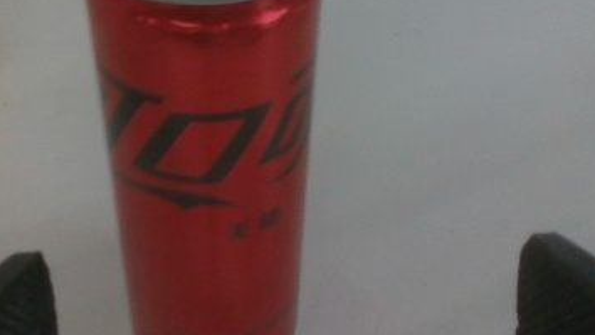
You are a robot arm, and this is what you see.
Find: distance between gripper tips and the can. ~6.8 cm
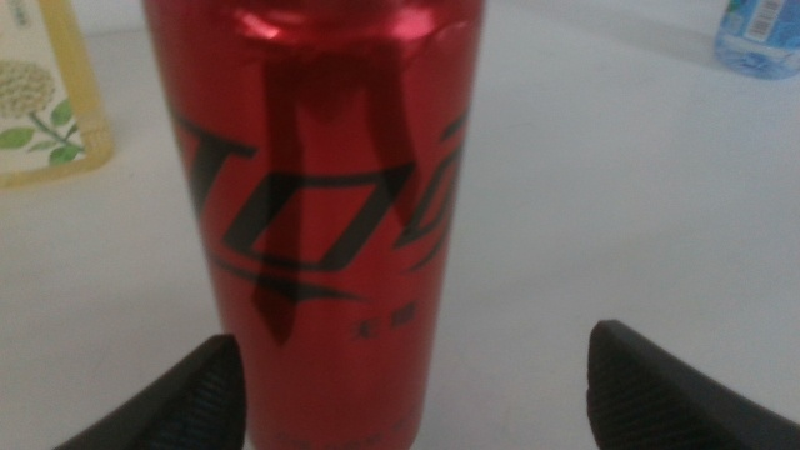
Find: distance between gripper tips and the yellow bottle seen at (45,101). ~22.5 cm
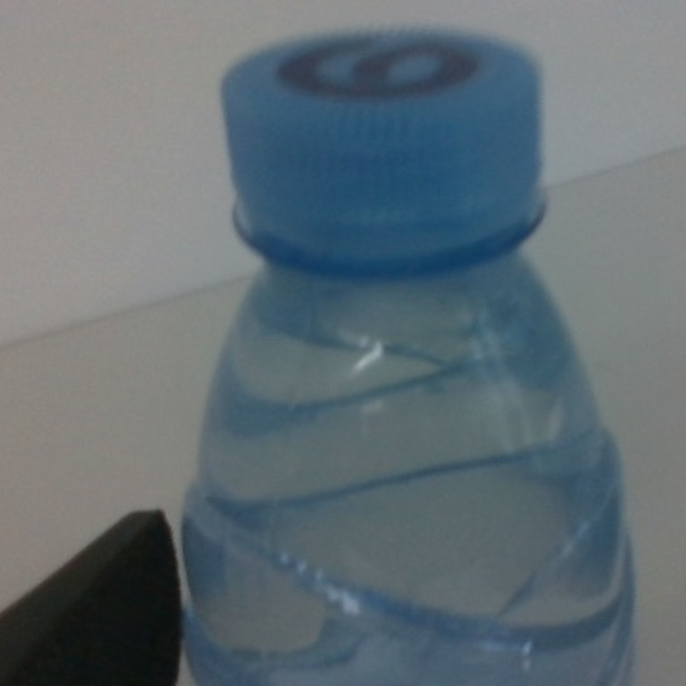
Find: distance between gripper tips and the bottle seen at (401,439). ~19.3 cm
